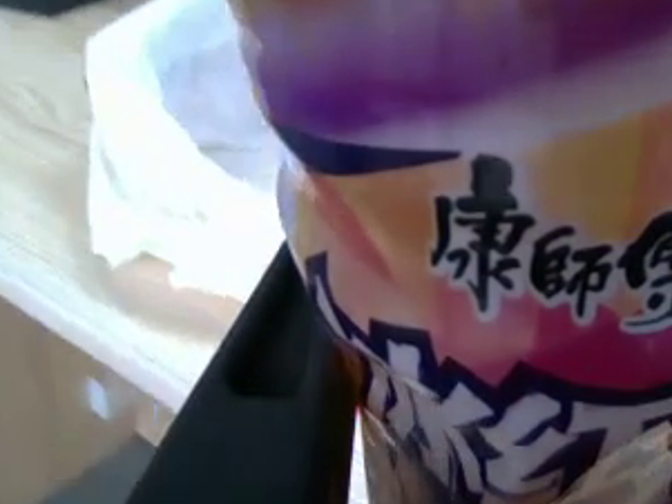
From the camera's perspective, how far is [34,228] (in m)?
0.488

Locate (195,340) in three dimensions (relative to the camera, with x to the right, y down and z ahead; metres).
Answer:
(-0.071, 0.045, 0.404)

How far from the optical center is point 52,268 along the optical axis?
45.4cm

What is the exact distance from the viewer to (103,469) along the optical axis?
61.46 inches

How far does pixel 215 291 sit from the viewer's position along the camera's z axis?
39.4 centimetres

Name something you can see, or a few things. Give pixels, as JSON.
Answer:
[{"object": "bottle", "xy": [577, 139]}]

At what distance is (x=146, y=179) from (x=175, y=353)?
0.354 ft

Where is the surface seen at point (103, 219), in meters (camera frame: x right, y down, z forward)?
(-0.126, -0.019, 0.434)

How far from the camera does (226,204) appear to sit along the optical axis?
446 mm

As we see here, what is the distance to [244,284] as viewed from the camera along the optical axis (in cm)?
39.3

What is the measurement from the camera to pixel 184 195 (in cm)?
44.4

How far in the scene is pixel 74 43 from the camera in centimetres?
74.3
